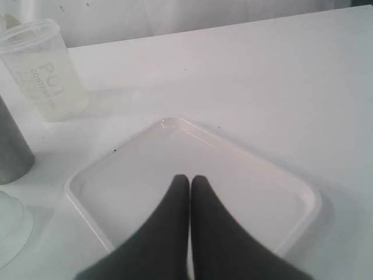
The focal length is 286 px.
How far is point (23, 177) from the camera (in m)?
0.39
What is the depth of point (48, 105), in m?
0.47
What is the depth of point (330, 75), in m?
0.45
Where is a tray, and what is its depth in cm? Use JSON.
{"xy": [116, 181], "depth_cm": 34.9}
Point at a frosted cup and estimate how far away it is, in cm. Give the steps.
Pixel: (45, 70)
Edge pixels: (22, 23), (60, 119)
Size in pixels = √((60 − 22)² + (119 − 23)²) = 103 px
Physical size ≈ 16.6 cm
Distance = focal length × physical size ÷ size in pixels = 286 × 16.6 ÷ 103 = 46.1 cm
